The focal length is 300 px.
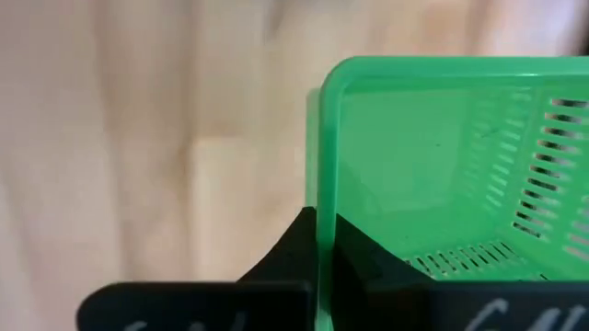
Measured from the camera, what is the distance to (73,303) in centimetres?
17.4

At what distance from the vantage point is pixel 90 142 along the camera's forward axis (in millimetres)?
151

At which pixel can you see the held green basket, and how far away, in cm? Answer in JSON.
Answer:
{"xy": [442, 175], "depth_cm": 18.9}

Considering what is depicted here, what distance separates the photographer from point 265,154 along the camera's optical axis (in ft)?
0.676

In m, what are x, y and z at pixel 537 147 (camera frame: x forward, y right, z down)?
(0.177, 0.145, -0.012)

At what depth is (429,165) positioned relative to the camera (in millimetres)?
185

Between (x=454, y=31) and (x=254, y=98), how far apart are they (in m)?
0.197

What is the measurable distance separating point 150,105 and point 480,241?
0.713ft

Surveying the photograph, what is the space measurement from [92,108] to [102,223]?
0.212 ft

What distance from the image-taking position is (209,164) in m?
0.188

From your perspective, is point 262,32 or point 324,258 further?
point 262,32

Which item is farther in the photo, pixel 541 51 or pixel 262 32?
pixel 541 51

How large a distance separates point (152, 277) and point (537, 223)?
24.4cm

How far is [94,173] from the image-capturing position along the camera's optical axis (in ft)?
0.514

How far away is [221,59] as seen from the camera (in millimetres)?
170

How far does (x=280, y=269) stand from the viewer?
0.062m

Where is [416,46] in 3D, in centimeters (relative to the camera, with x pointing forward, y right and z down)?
(24.4, 10.1, -10.0)

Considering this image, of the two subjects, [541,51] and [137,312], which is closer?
[137,312]
